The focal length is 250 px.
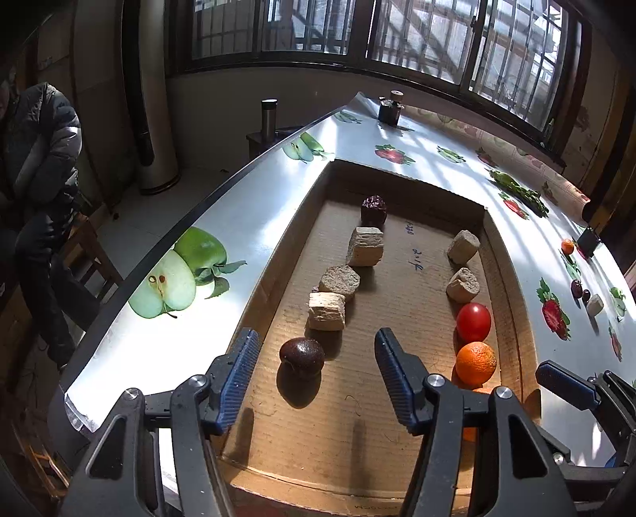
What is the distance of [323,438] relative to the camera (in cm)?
11.5

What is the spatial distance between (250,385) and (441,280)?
178 millimetres

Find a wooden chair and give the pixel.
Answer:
[85,247]

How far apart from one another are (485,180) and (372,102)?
385 mm

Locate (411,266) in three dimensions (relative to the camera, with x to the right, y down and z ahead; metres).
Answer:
(0.085, -0.001, 0.207)

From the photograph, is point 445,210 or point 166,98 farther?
point 166,98

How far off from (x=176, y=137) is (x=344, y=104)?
1.309m

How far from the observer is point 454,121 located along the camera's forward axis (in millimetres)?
528

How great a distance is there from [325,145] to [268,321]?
0.315 metres

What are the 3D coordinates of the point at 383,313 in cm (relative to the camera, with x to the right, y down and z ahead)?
(4.9, 3.4, 17.4)

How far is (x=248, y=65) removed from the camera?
3.381 ft

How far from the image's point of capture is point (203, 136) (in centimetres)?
143.9

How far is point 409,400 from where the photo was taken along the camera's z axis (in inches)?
2.71

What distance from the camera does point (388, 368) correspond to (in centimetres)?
9.2

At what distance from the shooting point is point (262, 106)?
2.945 ft

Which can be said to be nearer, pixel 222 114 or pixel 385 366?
pixel 385 366

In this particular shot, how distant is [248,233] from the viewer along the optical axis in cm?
21.2

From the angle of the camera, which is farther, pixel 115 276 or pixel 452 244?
pixel 115 276
